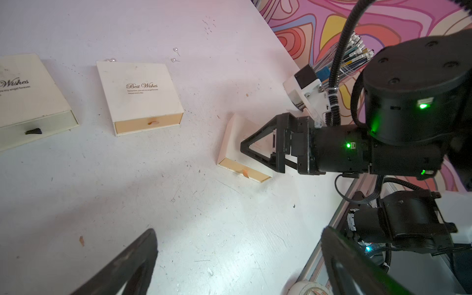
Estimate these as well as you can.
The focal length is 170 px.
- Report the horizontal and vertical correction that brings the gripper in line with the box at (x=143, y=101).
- Left: 13.0 centimetres and up: 3.5 centimetres
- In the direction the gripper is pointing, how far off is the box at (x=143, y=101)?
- 16.7 centimetres
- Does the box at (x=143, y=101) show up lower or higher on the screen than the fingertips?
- Higher
